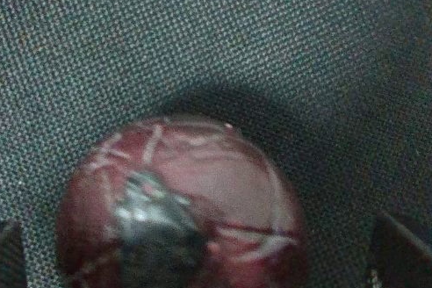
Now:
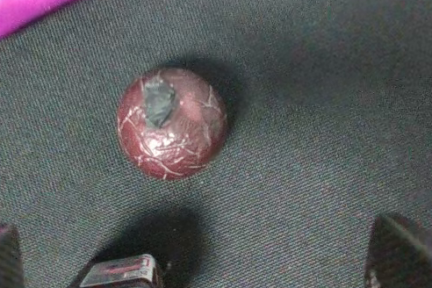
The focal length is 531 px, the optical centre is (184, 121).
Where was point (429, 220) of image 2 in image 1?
out of view
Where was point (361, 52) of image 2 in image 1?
out of view
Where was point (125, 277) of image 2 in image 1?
out of view
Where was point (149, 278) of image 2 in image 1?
out of view
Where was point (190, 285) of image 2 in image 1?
out of view
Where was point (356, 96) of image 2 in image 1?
out of view
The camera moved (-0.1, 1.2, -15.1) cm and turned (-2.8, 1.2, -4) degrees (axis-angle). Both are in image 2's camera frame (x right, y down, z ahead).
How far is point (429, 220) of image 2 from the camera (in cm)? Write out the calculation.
Same point in image 1: out of view, so can't triangulate
Estimated depth ≈ 31.1 cm
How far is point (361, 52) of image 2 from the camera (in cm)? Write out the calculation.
Same point in image 1: out of view, so can't triangulate
Estimated depth ≈ 31.5 cm
